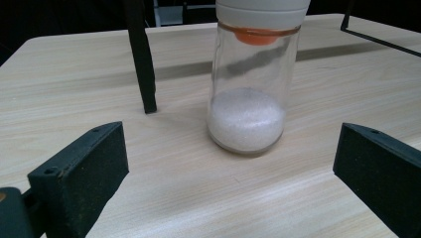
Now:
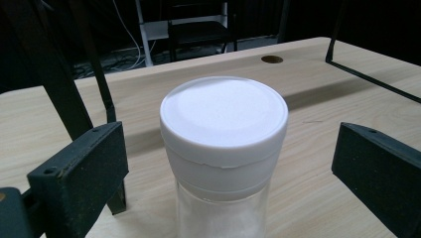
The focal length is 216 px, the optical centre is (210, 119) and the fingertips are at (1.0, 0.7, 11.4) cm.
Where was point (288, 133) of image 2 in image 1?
[302, 73]
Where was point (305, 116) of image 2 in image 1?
[320, 64]
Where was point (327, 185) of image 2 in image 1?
[339, 107]
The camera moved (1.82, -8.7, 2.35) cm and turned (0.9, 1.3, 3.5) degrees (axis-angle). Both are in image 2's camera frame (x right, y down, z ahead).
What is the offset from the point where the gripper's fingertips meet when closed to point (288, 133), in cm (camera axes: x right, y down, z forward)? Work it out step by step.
Same point in image 1: (302, 73)
Lens distortion: small
With the camera's turn undone = (302, 73) rotated by (-0.9, -1.3, -3.5) degrees = (293, 72)
Shift in y = 72 − 133 = -61 px
Pixels from centre = 72 − 119 = -47 px
Depth = (focal length × move down − pixels from centre × move ahead) / shift = (216 × (-8.7) − (-47) × 2.35) / (-61) = (-1879.2 − (-110.45)) / (-61) = -1768.75 / (-61) = 29.0 cm
Right of the camera = (x − centre x) × depth / focal length = (288 − 210) × 29.0 / 216 = 10.5 cm
Down from the camera = (y − centre y) × depth / focal length = (133 − 119) × 29.0 / 216 = 1.9 cm
Offset = (right, down, depth) − fingertips = (10.5, 1.9, 29.0) − (1.0, 0.7, 11.4) = (9.5, 1.2, 17.6) cm
Between the fingers? no
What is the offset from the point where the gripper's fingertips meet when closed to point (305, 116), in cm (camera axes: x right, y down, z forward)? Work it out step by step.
Same point in image 1: (320, 64)
Lens distortion: small
With the camera's turn undone = (320, 64) rotated by (-0.9, -1.3, -3.5) degrees = (310, 62)
Shift in y = 62 − 116 = -54 px
Pixels from centre = 62 − 119 = -57 px
Depth = (focal length × move down − pixels from centre × move ahead) / shift = (216 × (-8.7) − (-57) × 2.35) / (-54) = (-1879.2 − (-133.95)) / (-54) = -1745.25 / (-54) = 32.3 cm
Right of the camera = (x − centre x) × depth / focal length = (305 − 210) × 32.3 / 216 = 14.2 cm
Down from the camera = (y − centre y) × depth / focal length = (116 − 119) × 32.3 / 216 = -0.4 cm
Offset = (right, down, depth) − fingertips = (14.2, -0.4, 32.3) − (1.0, 0.7, 11.4) = (13.2, -1.1, 20.9) cm
Between the fingers? no
